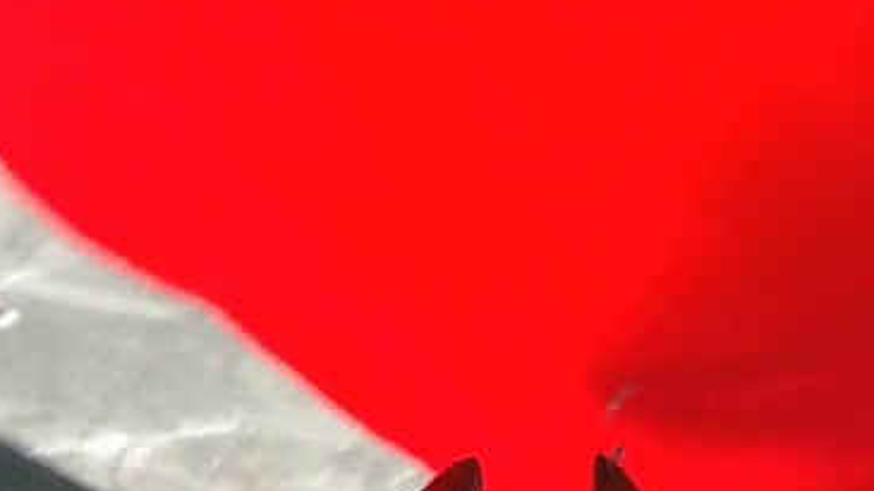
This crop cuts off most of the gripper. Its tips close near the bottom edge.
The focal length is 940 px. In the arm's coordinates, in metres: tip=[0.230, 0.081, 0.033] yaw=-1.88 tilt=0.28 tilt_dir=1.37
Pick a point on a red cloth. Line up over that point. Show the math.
Red cloth: at (832, 156)
Spot straight below the gripper: (573, 371)
Offset right in the image ≈ 0.033 m
Offset up in the image ≈ 0.055 m
Image right, in the arm's axes = (cos(yaw), sin(yaw)) = (cos(-1.88), sin(-1.88)) = (-0.304, -0.953)
Image up, in the arm's axes = (-sin(yaw), cos(yaw)) = (0.953, -0.304)
Move = offset right × image right + offset up × image up = 0.033 × (-0.304, -0.953) + 0.055 × (0.953, -0.304) = (0.042, -0.048) m
New position = tip + move = (0.230, 0.081) + (0.042, -0.048) = (0.272, 0.033) m
Distance to move = √(0.042² + (-0.048)²) = 0.064 m
Lined up to begin with (within 0.02 m)? 0.064 ≥ 0.02, so no
